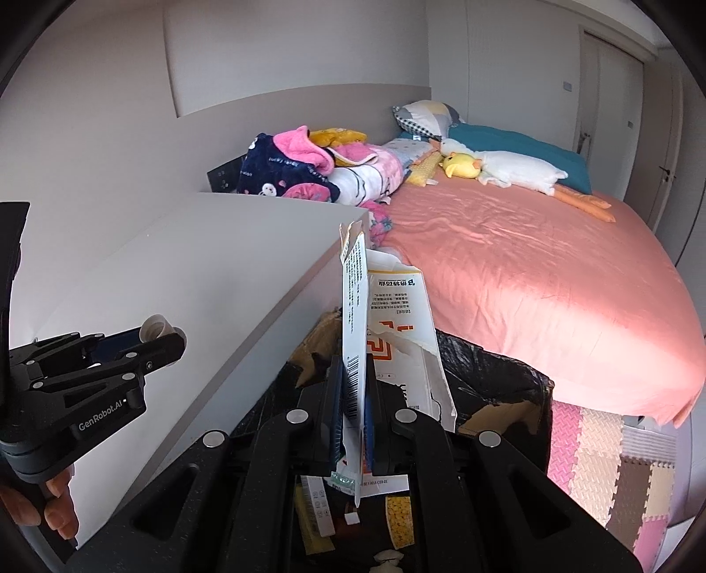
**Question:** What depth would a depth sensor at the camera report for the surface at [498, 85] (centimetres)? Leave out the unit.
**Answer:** 173.7

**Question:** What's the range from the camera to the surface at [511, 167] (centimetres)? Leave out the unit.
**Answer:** 114.8

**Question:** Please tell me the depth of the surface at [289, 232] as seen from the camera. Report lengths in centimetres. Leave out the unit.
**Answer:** 37.9

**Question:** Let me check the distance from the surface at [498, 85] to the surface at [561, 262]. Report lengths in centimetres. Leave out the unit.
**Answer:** 228.1

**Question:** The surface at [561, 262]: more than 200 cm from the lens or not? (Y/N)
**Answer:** N

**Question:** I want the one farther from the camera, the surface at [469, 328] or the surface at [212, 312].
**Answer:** surface at [469, 328]

